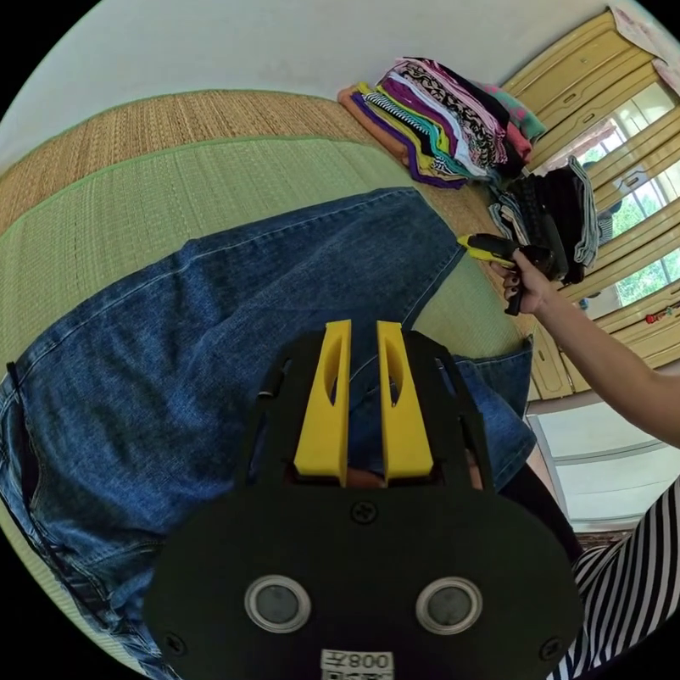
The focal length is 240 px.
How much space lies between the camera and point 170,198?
1.007ft

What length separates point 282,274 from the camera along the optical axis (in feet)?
1.124

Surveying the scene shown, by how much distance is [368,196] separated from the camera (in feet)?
1.652

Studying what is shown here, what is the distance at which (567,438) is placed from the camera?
143.9 centimetres

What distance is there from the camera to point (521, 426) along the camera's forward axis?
417 millimetres

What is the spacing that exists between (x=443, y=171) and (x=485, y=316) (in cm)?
54.8

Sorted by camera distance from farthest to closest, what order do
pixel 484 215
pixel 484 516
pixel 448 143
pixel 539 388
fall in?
pixel 539 388 → pixel 484 215 → pixel 448 143 → pixel 484 516

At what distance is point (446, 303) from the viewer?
507 millimetres

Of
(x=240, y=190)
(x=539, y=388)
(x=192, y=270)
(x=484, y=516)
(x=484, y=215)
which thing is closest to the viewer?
(x=484, y=516)

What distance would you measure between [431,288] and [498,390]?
28.6cm

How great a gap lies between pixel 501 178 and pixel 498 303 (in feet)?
3.086

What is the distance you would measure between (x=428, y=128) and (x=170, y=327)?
2.873ft

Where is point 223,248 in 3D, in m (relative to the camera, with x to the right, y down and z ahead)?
(-0.172, -0.131, 0.311)

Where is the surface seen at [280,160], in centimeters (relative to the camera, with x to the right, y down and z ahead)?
(-14.4, -39.6, 43.7)

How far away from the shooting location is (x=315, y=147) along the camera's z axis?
0.506 m

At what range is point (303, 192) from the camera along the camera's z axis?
1.428 feet

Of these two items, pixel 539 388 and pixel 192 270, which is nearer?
pixel 192 270

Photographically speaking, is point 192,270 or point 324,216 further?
point 324,216

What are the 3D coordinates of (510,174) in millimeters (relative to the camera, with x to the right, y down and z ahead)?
(877, -878, 857)

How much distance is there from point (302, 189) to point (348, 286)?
249 millimetres

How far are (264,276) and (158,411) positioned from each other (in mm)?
224

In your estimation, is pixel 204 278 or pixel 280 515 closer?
pixel 280 515

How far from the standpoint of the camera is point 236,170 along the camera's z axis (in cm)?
38.1
